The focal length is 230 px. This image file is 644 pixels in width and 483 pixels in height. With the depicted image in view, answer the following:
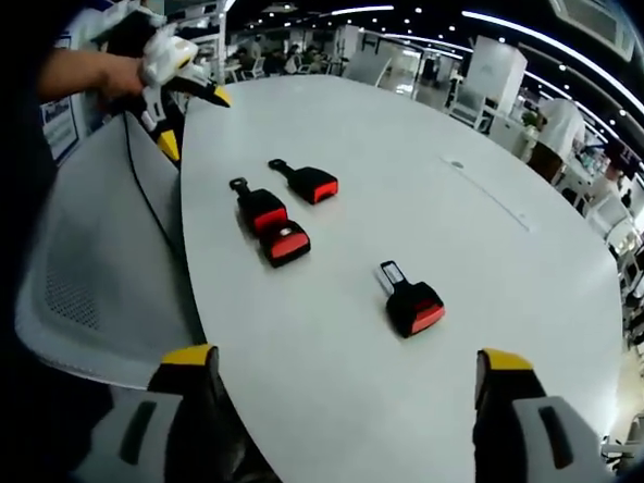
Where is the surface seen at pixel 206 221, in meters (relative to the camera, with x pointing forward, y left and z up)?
(0.309, 0.171, 0.031)

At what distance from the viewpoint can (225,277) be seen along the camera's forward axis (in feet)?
0.809

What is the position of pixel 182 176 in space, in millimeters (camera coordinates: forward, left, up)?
(395, 287, 134)

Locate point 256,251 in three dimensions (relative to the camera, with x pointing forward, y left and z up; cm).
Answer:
(27.4, 8.1, -1.2)

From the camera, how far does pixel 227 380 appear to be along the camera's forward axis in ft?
0.560

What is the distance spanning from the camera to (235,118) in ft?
2.129

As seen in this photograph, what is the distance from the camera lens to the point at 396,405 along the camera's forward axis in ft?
0.525

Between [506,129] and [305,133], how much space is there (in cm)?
299.1

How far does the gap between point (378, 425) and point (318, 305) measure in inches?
5.31

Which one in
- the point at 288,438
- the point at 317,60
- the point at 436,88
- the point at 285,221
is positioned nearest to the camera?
the point at 288,438

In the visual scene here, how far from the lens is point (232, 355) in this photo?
0.188 meters

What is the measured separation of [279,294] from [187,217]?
205mm

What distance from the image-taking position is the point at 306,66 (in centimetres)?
409.3

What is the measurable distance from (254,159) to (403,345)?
41.8cm

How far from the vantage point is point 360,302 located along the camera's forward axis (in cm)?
23.3

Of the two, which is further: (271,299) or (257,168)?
(257,168)

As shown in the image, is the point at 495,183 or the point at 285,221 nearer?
the point at 285,221

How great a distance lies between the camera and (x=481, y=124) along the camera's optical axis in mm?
2257

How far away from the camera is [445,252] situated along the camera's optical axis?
287mm

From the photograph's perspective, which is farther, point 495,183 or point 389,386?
point 495,183

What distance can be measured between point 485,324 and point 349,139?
48.5cm

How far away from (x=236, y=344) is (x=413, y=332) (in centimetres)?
17.4

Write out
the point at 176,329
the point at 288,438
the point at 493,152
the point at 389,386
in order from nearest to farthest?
the point at 288,438
the point at 389,386
the point at 176,329
the point at 493,152
